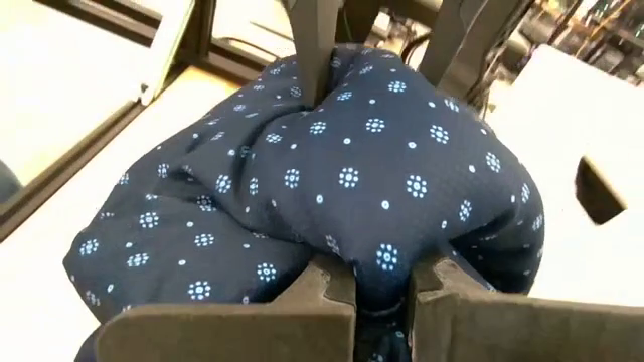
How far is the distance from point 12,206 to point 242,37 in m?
0.40

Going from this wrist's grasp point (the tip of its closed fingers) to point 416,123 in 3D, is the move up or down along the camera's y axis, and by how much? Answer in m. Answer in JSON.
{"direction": "up", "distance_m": 0.036}

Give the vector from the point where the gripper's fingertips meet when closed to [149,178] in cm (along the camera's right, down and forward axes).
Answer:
(-7.2, -2.0, 0.4)

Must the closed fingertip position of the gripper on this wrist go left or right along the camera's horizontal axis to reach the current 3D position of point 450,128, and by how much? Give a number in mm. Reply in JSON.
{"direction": "right", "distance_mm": 26}

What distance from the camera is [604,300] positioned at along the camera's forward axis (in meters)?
0.20

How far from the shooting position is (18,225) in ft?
0.80

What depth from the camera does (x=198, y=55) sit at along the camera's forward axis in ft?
1.47

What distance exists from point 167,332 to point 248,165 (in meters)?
0.07

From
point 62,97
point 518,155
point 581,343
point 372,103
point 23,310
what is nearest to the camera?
point 581,343

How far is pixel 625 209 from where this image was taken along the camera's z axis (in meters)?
0.20

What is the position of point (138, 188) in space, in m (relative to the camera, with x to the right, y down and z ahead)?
(-0.065, 0.002, 0.111)

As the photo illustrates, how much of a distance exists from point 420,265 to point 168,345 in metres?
0.05

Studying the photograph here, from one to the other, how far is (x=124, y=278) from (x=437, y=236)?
0.08 metres

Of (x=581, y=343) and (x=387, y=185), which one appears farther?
(x=387, y=185)

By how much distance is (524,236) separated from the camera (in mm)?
101

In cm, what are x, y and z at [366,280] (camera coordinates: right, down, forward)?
(0.9, 2.2, 7.4)

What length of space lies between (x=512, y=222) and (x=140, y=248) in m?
0.10

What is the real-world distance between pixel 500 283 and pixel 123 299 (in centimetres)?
11.5

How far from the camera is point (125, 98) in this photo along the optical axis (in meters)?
0.37

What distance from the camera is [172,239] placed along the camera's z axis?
0.301ft

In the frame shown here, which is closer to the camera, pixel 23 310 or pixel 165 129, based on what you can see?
pixel 23 310

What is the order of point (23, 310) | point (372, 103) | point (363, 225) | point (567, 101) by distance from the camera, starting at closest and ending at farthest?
point (363, 225), point (372, 103), point (23, 310), point (567, 101)

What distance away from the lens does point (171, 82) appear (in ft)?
1.37

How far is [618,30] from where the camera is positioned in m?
3.42

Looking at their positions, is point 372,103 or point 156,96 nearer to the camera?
point 372,103

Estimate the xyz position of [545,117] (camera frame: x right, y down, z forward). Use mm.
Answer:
(184, -56, 275)

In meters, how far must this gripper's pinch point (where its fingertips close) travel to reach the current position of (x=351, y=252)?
0.04
